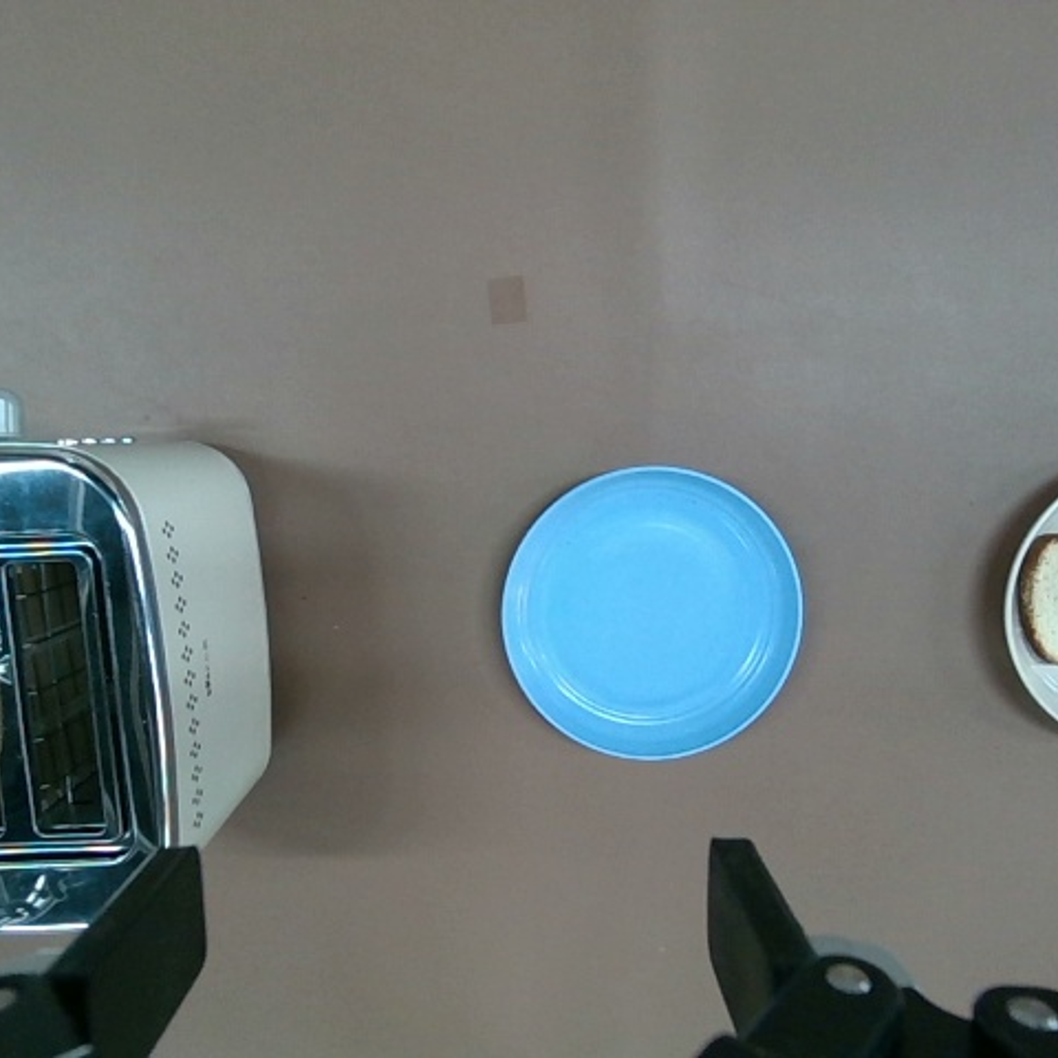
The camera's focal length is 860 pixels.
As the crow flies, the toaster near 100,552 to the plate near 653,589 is 0.339 m.
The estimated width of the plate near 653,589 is 0.197 m.
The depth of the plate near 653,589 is 0.578 m.
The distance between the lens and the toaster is 0.405 m.
